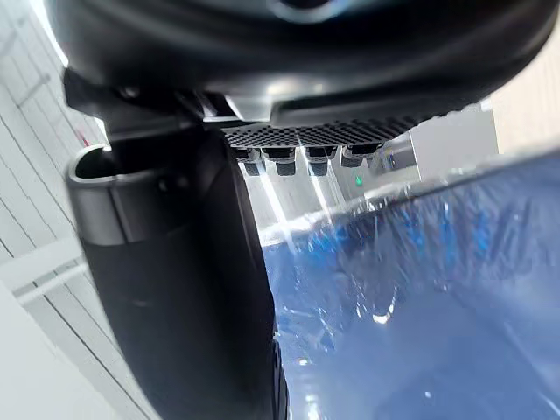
What's the camera's distance to the spot at pixel (231, 247)?
A. 11.5 cm
B. 6.2 cm
C. 21.5 cm
Answer: B.
please estimate depth for the spot at pixel (158, 287)
A. 20.0 cm
B. 39.5 cm
C. 5.2 cm
D. 10.2 cm
Answer: C.
Determine whether the spot at pixel (90, 215) is positioned farther from the camera than the spot at pixel (347, 132).
A. Yes
B. No
Answer: B.
Estimate the camera's range to the spot at pixel (260, 353).
A. 4.2 cm
B. 2.5 cm
C. 7.2 cm
D. 1.5 cm
Answer: C.
